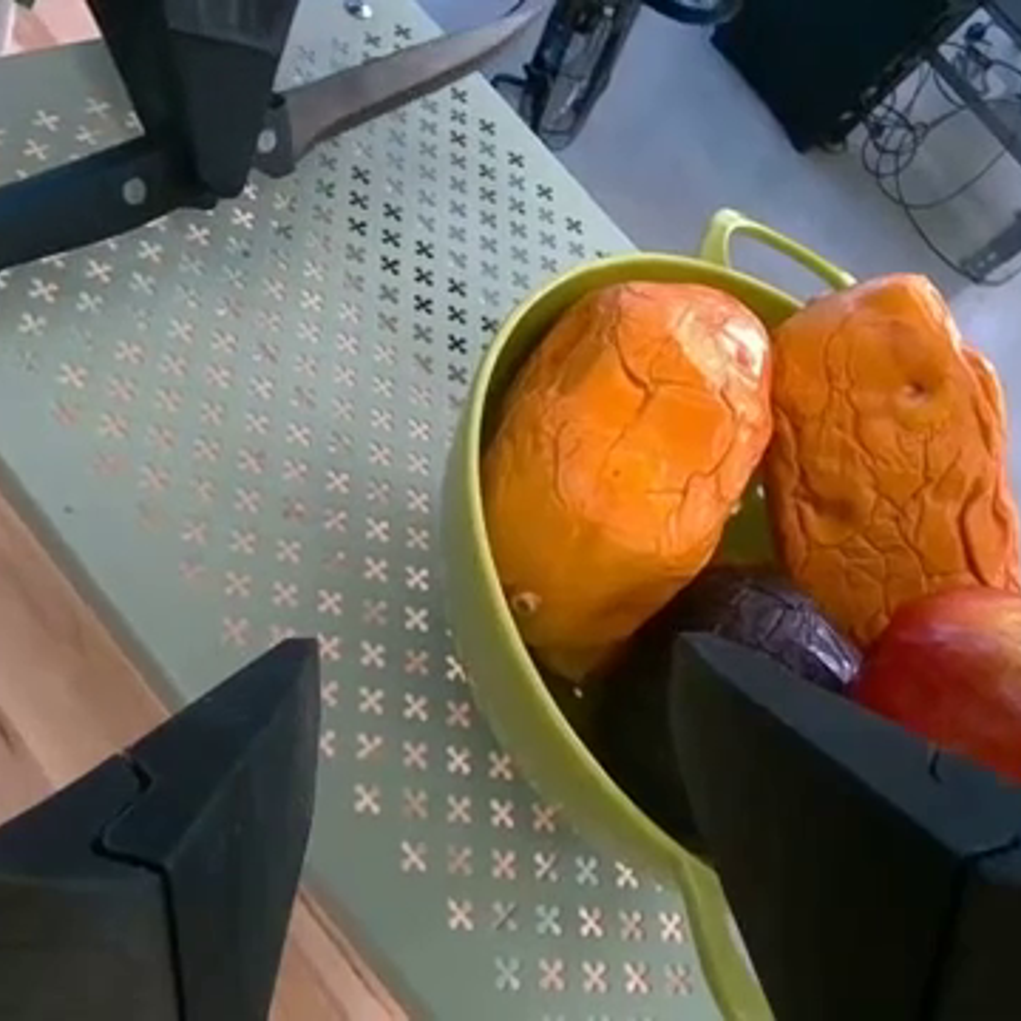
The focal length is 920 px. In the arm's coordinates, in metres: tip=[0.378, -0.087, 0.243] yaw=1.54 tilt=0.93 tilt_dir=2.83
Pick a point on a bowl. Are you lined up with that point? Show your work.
Bowl: pixel (554, 744)
Where the gripper would land, going straight down: (195, 908)
Offset right in the image ≈ 0.029 m
Offset up in the image ≈ 0.005 m
Image right, in the arm's axes = (cos(yaw), sin(yaw)) = (cos(1.54), sin(1.54)) = (0.031, 1.000)
Image up, in the arm's axes = (-sin(yaw), cos(yaw)) = (-1.000, 0.031)
Move = offset right * image right + offset up * image up = 0.029 * (0.031, 1.000) + 0.005 * (-1.000, 0.031) = (-0.004, 0.029) m
Target = tip + move = (0.378, -0.087) + (-0.004, 0.029) = (0.374, -0.058) m
Distance to move = sqrt((-0.004)^2 + 0.029^2) = 0.029 m
Lined up (within 0.02 m)? 0.029 >= 0.02, so no
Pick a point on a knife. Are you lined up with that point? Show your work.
Knife: pixel (112, 174)
Where the gripper would land, going straight down: (195, 908)
Offset right in the image ≈ -0.064 m
Offset up in the image ≈ 0.141 m
Image right, in the arm's axes = (cos(yaw), sin(yaw)) = (cos(1.54), sin(1.54)) = (0.031, 1.000)
Image up, in the arm's axes = (-sin(yaw), cos(yaw)) = (-1.000, 0.031)
Move = offset right * image right + offset up * image up = -0.064 * (0.031, 1.000) + 0.141 * (-1.000, 0.031) = (-0.143, -0.060) m
Target = tip + move = (0.378, -0.087) + (-0.143, -0.060) = (0.235, -0.147) m
Distance to move = sqrt((-0.143)^2 + (-0.060)^2) = 0.155 m
Lined up (within 0.02 m)? 0.155 >= 0.02, so no
